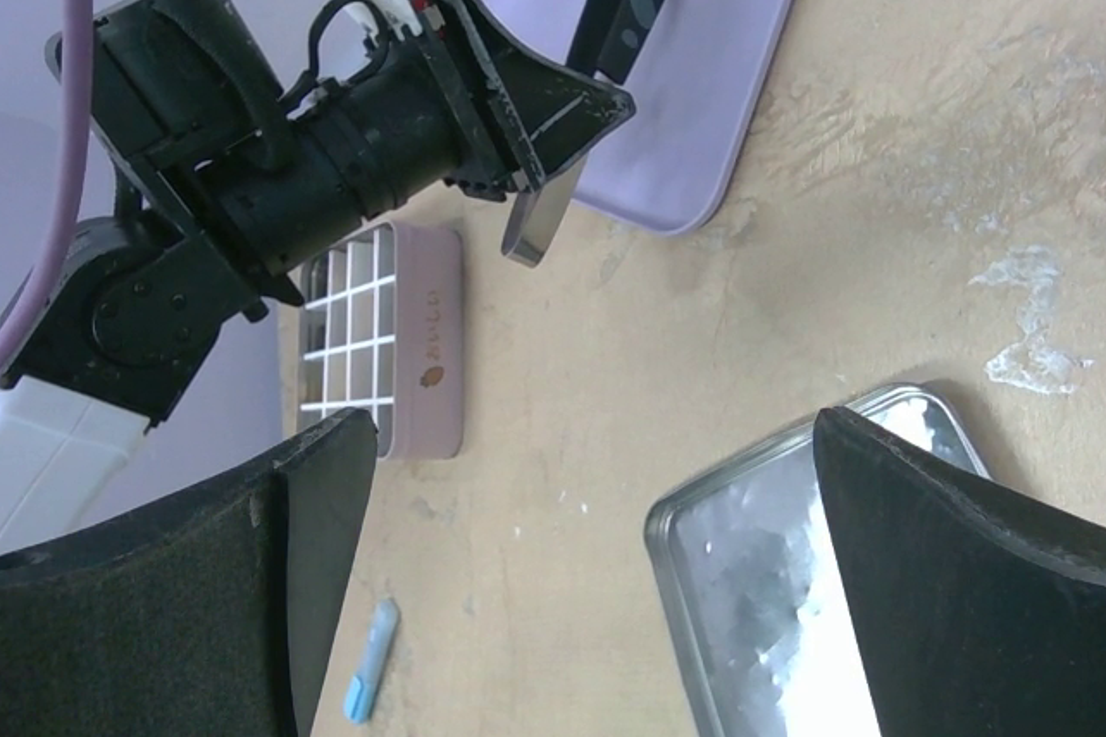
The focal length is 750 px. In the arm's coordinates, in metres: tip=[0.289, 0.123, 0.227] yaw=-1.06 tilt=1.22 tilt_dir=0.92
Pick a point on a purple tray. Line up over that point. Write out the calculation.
Purple tray: at (660, 166)
Spot straight below the gripper: (1008, 435)
Error right in the picture ≈ -0.174 m
Error up in the picture ≈ 0.160 m
Picture right, in the arm's axes = (cos(yaw), sin(yaw)) = (cos(-1.06), sin(-1.06)) = (0.489, -0.872)
Picture up, in the arm's axes = (-sin(yaw), cos(yaw)) = (0.872, 0.489)
Move = error right × picture right + error up × picture up = -0.174 × (0.489, -0.872) + 0.160 × (0.872, 0.489) = (0.054, 0.230) m
Target = tip + move = (0.289, 0.123) + (0.054, 0.230) = (0.343, 0.353) m
Distance to move = √(0.054² + 0.230²) = 0.236 m
Lined up before moving (within 0.02 m)? 0.236 ≥ 0.02, so no
